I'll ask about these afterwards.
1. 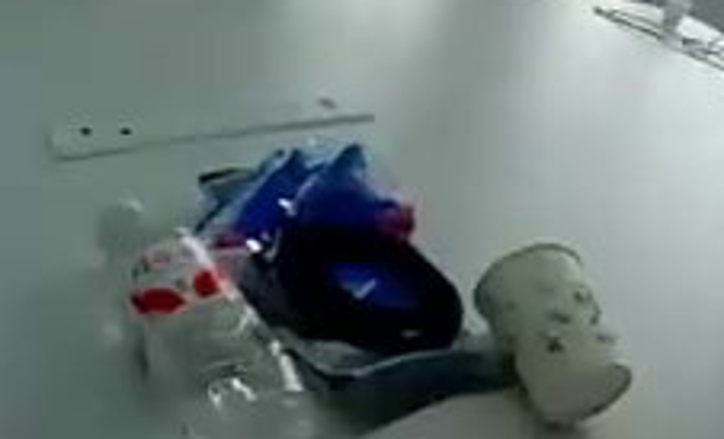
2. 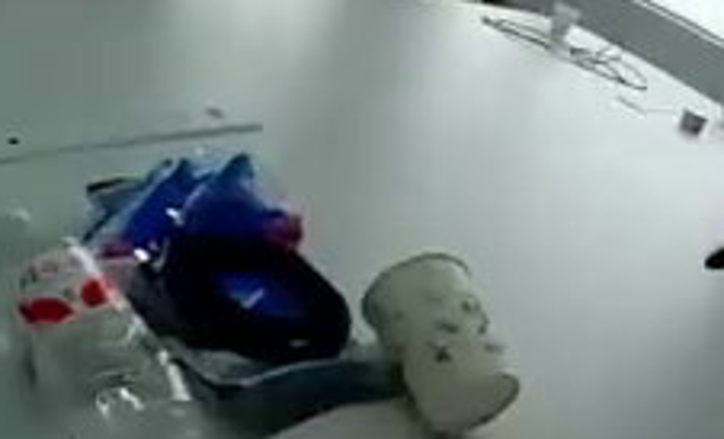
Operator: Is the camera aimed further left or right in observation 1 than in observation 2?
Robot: left
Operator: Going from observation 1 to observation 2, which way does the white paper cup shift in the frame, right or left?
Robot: left
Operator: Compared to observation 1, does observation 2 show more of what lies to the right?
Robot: yes
